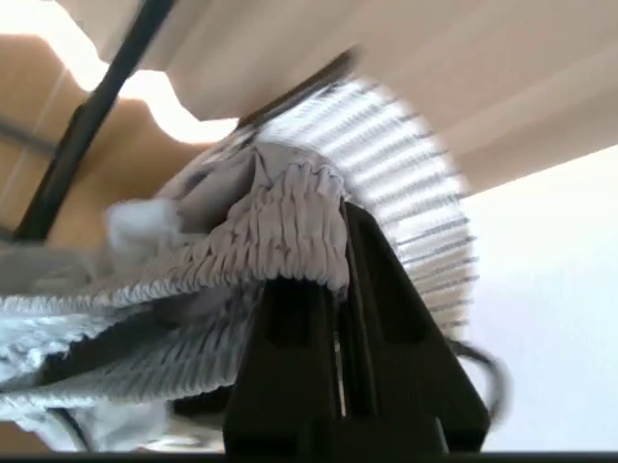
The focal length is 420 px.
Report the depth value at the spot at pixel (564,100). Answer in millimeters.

699

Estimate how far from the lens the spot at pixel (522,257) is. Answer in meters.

0.746

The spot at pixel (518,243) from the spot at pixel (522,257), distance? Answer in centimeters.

2.6

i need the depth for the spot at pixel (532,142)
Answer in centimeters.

73.5

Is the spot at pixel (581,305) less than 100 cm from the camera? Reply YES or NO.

YES.

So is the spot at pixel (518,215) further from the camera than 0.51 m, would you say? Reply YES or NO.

YES.

